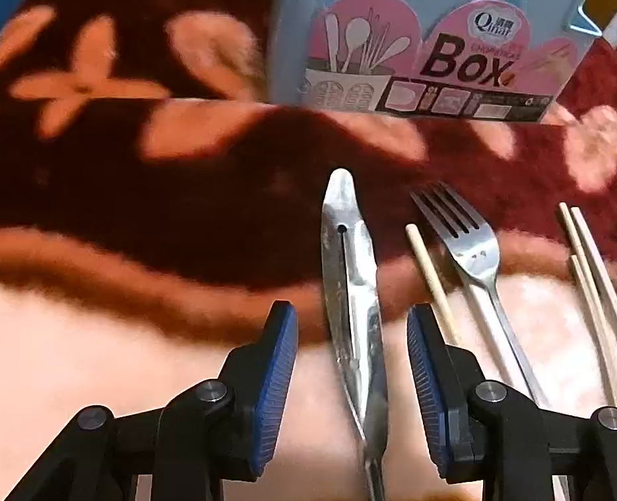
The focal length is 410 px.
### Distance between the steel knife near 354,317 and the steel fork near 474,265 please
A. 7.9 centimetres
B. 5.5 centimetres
B.

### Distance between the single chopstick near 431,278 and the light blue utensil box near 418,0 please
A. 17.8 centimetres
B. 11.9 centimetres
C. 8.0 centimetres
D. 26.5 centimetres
B.

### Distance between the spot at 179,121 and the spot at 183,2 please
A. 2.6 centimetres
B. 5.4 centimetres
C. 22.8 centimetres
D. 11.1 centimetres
D.

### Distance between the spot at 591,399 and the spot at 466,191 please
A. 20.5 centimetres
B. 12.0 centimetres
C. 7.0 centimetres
B.

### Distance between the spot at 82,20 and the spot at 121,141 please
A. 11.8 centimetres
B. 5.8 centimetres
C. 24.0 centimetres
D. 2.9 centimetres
A.

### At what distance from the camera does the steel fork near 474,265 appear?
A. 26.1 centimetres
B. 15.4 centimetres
B.

